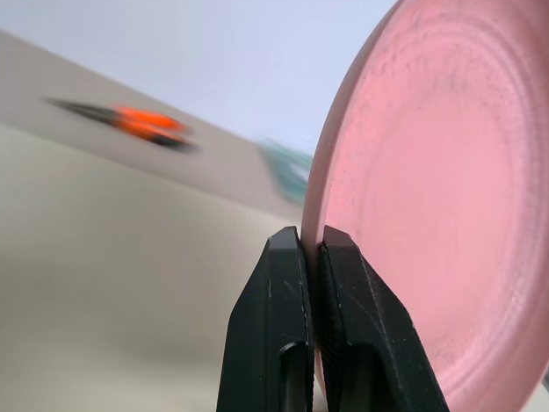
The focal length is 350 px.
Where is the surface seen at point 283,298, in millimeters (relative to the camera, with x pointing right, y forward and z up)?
(2, 67, -18)

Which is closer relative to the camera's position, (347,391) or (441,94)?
(347,391)

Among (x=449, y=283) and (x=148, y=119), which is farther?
(x=148, y=119)

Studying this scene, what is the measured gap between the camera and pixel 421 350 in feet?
0.201

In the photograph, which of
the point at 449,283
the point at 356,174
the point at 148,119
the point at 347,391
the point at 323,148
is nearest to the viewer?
the point at 347,391

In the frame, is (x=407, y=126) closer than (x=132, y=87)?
Yes

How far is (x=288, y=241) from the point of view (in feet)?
0.274

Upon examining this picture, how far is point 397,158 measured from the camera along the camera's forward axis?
13.3 cm

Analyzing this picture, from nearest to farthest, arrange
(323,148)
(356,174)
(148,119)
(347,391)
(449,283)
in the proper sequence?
(347,391) → (323,148) → (356,174) → (449,283) → (148,119)

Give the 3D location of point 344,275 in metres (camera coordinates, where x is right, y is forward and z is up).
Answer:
(0.015, 0.072, -0.014)

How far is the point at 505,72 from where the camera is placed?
163mm

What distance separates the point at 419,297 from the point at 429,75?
0.304 feet

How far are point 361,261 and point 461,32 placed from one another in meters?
0.118

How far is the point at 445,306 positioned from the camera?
0.164 m

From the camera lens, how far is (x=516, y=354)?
0.183m

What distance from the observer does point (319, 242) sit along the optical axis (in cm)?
8.3

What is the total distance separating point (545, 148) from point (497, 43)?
75mm

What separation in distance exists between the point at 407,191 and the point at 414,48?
2.08 inches

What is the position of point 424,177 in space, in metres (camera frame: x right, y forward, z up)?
(0.062, 0.143, 0.012)

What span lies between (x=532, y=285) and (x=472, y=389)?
72 millimetres

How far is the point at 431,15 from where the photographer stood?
12.4 centimetres

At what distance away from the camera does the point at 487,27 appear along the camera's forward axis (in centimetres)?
14.5

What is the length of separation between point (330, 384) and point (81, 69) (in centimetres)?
55.6
